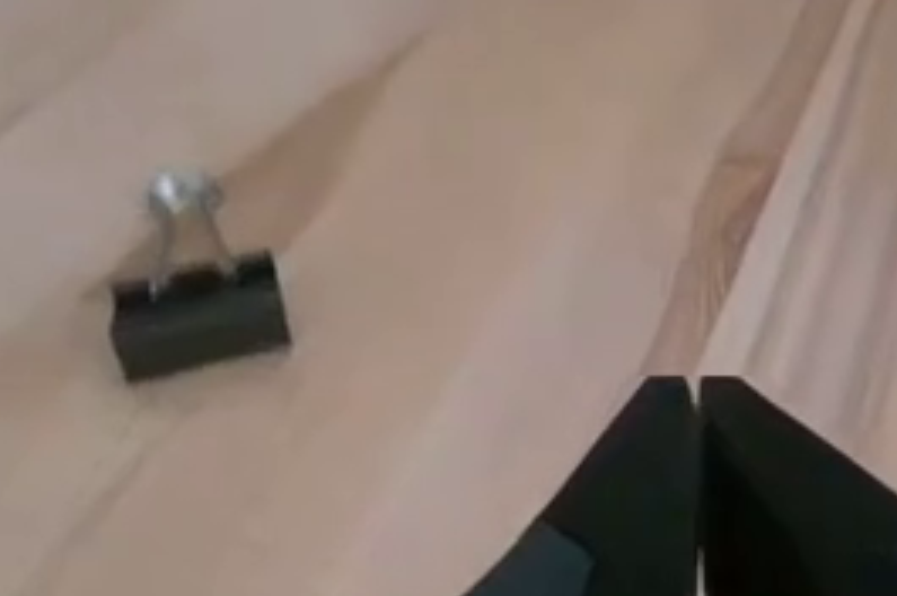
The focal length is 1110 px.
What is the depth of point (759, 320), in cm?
23.4
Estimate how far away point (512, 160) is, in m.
0.264
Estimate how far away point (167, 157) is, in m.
0.258
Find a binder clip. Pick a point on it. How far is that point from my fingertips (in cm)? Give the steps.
Where the fingertips would meet: at (709, 416), depth ~ 10.9 cm
Binder clip: at (201, 313), depth ~ 21.2 cm
Ahead = object depth - fingertip depth = 21.2 - 10.9 = 10.3 cm
Right of the fingertips ~ -8.8 cm
Down from the fingertips ~ -0.2 cm
Straight-line distance = sqrt(ahead**2 + right**2 + down**2) = sqrt(10.3**2 + (-8.8)**2 + (-0.2)**2) = 13.5 cm
